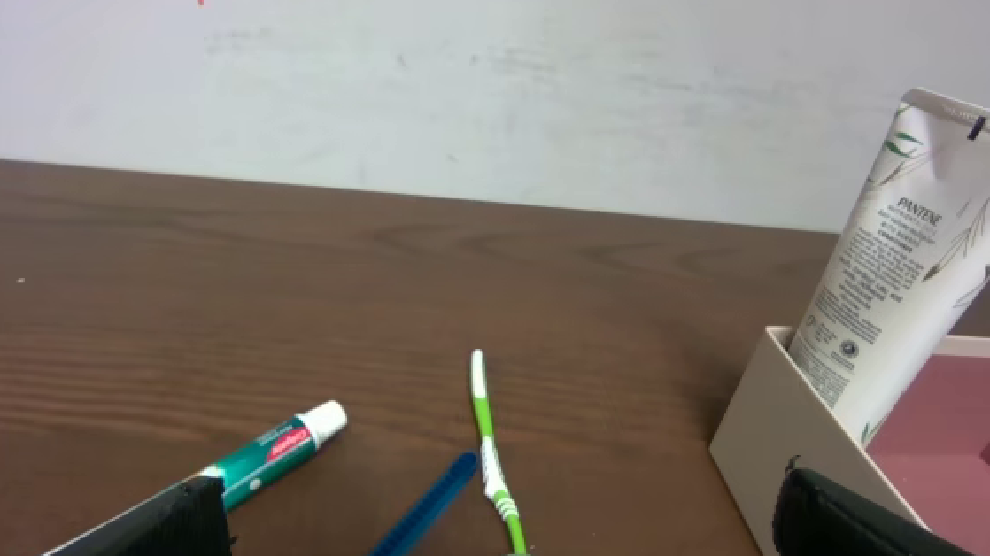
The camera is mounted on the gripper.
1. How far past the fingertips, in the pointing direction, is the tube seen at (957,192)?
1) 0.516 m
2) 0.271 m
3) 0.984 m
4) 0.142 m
4
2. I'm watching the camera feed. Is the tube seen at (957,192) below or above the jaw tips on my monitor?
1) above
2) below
1
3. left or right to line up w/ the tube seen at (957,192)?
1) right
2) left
1
